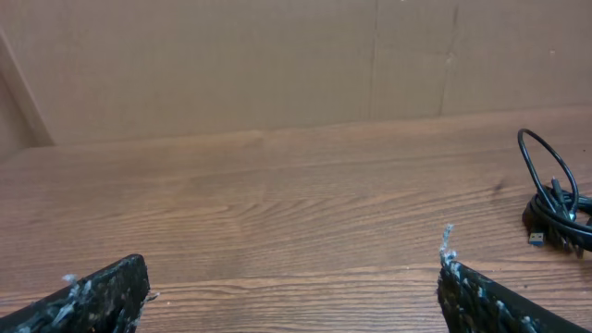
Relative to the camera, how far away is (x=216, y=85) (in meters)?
0.572

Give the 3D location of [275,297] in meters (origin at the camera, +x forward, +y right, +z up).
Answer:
(0.278, -0.020, -0.120)

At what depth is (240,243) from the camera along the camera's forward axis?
340 mm

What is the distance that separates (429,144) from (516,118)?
0.214 m

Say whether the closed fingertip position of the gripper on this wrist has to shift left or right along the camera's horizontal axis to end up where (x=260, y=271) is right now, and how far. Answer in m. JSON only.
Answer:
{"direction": "left", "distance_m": 0.036}

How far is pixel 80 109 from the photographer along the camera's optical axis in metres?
0.588

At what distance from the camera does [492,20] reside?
0.533 metres

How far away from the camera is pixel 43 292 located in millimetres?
300

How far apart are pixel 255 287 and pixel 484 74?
0.578 metres

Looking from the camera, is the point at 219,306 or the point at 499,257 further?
the point at 499,257

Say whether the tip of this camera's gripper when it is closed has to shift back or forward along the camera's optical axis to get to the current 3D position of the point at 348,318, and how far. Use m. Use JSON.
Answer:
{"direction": "forward", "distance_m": 0.159}

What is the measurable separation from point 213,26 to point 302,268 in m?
0.439

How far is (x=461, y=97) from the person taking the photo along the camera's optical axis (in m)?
0.598

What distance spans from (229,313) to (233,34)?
45.4cm

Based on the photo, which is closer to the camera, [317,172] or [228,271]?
[228,271]

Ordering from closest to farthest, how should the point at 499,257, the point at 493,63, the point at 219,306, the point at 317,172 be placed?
the point at 219,306 → the point at 499,257 → the point at 317,172 → the point at 493,63

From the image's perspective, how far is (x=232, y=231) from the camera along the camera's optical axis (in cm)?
36.0

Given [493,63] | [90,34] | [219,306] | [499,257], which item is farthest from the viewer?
[493,63]

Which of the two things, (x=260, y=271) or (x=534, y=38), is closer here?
(x=260, y=271)

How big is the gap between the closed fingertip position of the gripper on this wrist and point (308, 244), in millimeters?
242

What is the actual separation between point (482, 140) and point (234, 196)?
1.385 feet

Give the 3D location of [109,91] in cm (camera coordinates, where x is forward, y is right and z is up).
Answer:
(57.2, -35.9, 14.7)

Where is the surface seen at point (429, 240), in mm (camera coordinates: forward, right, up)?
(323, 144, -78)

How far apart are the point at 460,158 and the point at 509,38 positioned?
0.909 ft

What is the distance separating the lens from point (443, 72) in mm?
573

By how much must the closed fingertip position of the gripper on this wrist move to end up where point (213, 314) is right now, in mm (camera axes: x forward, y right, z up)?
(172, -74, -98)

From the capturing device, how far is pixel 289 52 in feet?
1.797
